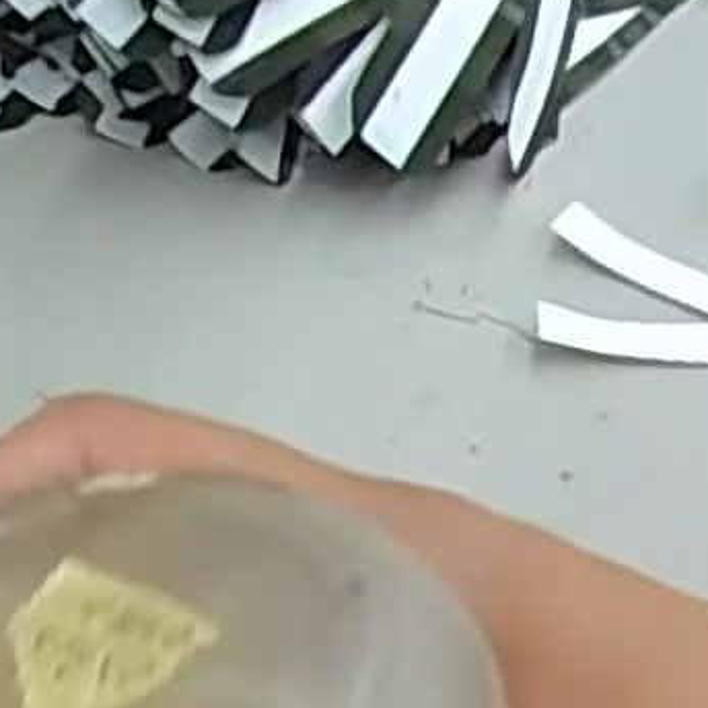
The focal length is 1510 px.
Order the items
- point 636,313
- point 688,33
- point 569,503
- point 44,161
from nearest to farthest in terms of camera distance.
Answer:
1. point 569,503
2. point 636,313
3. point 44,161
4. point 688,33

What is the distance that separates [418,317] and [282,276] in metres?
0.039

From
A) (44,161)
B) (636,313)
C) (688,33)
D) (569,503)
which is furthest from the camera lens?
(688,33)

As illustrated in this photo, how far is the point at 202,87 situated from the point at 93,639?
305 mm

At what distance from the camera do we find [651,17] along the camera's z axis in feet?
1.658

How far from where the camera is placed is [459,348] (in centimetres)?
39.1

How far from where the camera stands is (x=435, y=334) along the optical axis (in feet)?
1.295

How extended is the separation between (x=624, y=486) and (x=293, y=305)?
0.101 meters

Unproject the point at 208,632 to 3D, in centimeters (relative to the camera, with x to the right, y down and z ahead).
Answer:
(-1.2, 2.4, 12.8)

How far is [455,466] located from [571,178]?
115mm

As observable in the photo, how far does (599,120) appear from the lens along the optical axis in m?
0.465

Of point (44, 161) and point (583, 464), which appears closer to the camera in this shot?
point (583, 464)

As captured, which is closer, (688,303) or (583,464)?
(583,464)

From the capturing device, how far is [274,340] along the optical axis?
39.2 centimetres

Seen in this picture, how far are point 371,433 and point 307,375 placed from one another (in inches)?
0.97

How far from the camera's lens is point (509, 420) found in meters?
0.372

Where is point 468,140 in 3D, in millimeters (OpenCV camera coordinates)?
(34, -63, 452)

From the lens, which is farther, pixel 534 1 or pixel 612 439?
pixel 534 1

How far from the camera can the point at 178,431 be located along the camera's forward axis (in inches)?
6.52

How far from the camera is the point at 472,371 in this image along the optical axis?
15.10 inches

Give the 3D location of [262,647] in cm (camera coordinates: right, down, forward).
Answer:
(-0.8, 2.5, 12.8)

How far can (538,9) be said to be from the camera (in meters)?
0.451

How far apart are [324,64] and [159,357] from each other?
9.6 centimetres
